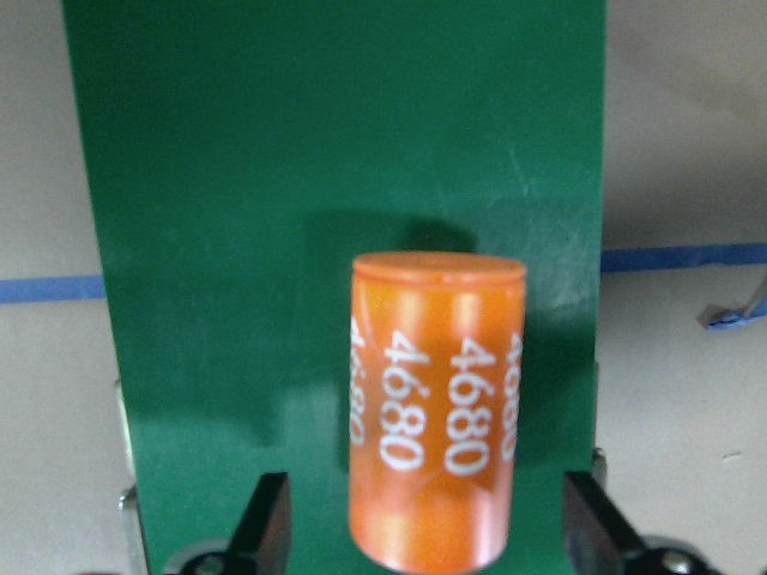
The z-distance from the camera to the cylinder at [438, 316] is 13 centimetres.
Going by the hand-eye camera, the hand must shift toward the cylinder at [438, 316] up.
